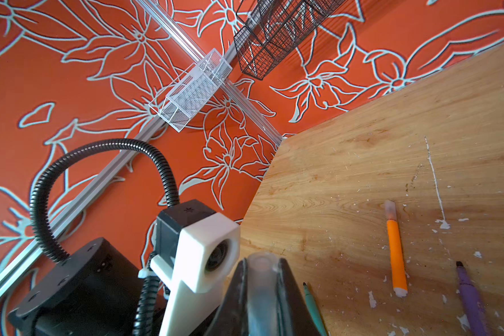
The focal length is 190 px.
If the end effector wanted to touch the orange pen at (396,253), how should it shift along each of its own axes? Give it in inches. right: 7.7, down: 5.8, forward: 4.9
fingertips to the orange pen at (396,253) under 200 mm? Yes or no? no
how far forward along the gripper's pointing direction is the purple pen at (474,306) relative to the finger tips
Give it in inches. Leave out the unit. 1.8
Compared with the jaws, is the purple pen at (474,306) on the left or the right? right
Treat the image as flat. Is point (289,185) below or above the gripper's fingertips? above
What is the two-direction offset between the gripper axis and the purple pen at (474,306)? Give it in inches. right: 8.6, down: 4.9
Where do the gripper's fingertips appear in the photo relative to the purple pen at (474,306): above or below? above
